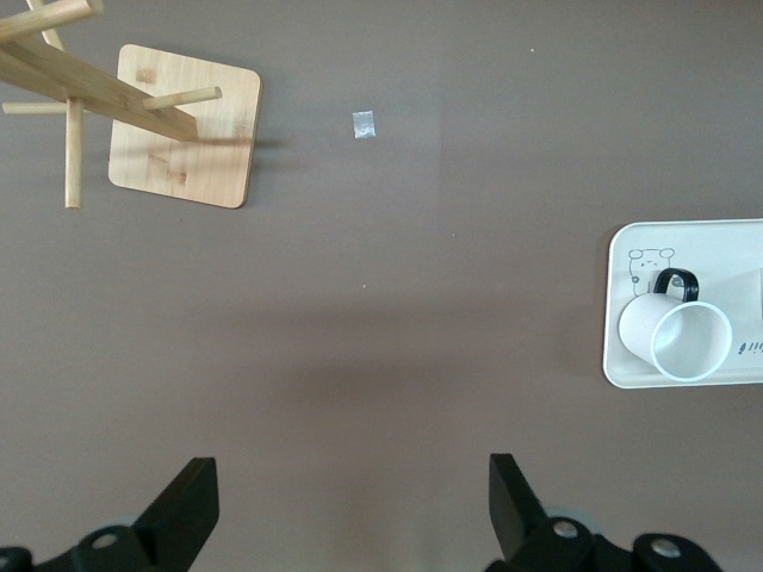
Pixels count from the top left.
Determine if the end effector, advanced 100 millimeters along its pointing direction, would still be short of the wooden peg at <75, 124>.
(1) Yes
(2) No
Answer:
1
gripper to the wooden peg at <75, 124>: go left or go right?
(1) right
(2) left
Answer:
2
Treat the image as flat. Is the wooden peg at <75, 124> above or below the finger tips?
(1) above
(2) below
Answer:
1
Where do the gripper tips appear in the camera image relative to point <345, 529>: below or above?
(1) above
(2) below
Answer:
1
